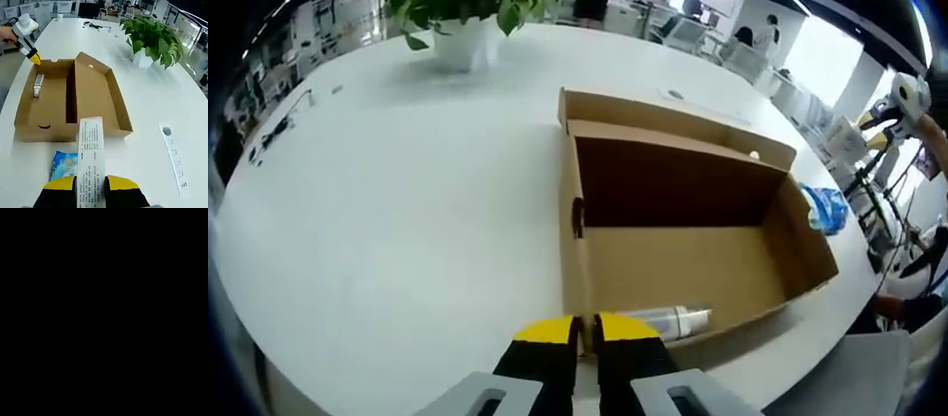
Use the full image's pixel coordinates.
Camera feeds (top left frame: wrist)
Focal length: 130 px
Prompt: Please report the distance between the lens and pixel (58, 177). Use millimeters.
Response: 242 millimeters

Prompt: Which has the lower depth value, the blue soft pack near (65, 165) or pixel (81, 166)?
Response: pixel (81, 166)

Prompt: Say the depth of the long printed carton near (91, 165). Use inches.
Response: 4.5 inches

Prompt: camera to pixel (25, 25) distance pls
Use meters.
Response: 0.327 meters

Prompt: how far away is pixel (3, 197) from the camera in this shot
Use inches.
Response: 7.3 inches

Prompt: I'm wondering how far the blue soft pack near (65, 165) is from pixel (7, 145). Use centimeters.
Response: 19.0 centimeters

